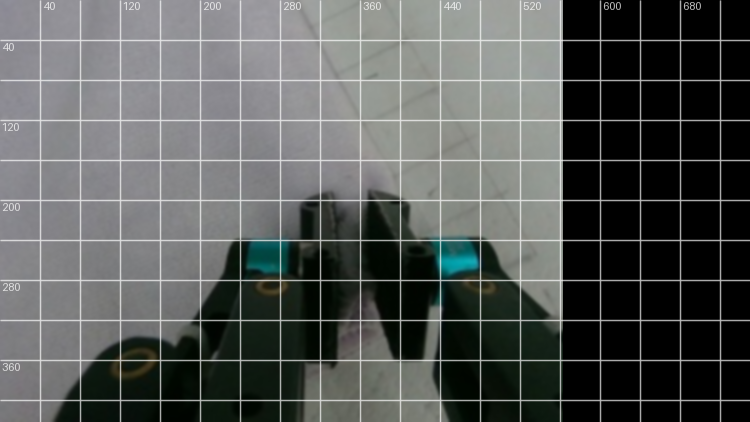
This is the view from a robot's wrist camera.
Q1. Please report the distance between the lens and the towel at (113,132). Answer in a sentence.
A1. Along the camera's viewing axis, the towel at (113,132) is 13.4 cm out.

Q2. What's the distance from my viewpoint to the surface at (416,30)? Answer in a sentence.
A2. The estimated depth of the surface at (416,30) from the camera is 12.3 cm.

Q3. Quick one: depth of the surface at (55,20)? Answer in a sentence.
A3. In this image, the depth of the surface at (55,20) is roughly 14.1 cm.

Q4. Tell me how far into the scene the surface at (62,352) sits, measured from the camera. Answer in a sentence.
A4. From the viewpoint of this photo, the surface at (62,352) is 12.4 cm away.

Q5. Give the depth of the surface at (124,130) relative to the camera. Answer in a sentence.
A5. The distance between the lens and the surface at (124,130) is 13.3 cm.

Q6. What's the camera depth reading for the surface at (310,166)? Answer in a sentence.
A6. Along the camera's viewing axis, the surface at (310,166) is 12.2 cm out.

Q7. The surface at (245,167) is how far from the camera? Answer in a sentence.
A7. The z-distance from the camera to the surface at (245,167) is 12.6 cm.

